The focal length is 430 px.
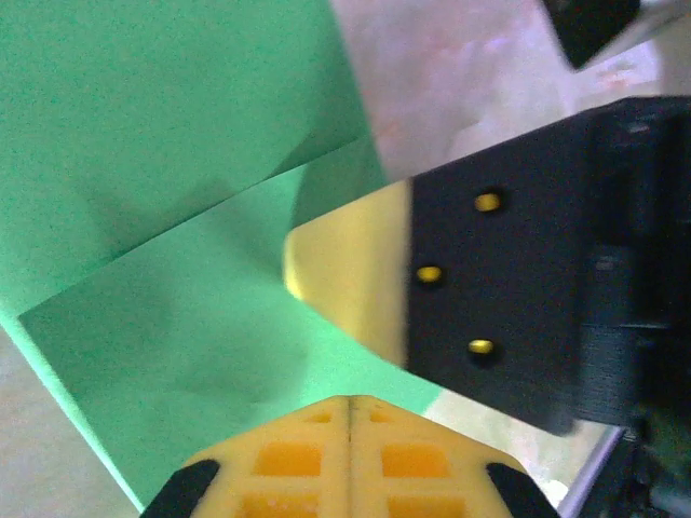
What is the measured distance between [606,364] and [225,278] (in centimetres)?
8.0

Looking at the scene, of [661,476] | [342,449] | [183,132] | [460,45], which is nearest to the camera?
[342,449]

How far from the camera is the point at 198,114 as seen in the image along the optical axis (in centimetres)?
9.2

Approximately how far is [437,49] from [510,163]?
8.9 cm

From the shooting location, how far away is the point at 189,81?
3.53 inches

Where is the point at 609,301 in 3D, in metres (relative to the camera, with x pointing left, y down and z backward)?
(-0.048, 0.008, -0.077)

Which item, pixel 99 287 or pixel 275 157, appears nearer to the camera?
pixel 99 287

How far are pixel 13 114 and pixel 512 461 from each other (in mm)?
99

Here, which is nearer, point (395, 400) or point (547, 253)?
point (547, 253)

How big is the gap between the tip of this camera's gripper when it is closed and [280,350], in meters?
0.024

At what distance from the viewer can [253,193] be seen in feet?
0.332

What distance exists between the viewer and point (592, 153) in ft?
0.236

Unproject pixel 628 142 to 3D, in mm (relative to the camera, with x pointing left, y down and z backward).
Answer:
(-50, -21, -74)

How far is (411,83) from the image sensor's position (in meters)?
0.136

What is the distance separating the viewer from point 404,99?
0.441 ft

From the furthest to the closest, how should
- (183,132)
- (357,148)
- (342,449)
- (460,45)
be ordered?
1. (460,45)
2. (357,148)
3. (183,132)
4. (342,449)

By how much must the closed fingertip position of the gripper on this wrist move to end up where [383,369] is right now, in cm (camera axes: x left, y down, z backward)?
(-1.1, 0.6, -4.1)

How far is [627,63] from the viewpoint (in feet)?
0.902

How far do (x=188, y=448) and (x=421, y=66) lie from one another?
13.0 cm

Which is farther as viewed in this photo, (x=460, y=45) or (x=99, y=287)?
(x=460, y=45)

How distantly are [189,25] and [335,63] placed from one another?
0.132 ft

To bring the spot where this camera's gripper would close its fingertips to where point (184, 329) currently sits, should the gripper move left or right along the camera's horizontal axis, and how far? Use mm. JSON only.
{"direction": "left", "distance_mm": 36}

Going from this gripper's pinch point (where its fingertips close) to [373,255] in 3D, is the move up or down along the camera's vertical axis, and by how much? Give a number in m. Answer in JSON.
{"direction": "up", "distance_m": 0.030}

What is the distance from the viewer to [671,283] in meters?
0.077

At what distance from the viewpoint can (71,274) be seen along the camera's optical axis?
0.078 metres

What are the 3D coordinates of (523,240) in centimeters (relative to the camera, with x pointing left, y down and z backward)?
(-3.1, -0.3, -7.5)

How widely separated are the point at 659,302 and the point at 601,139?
0.033m
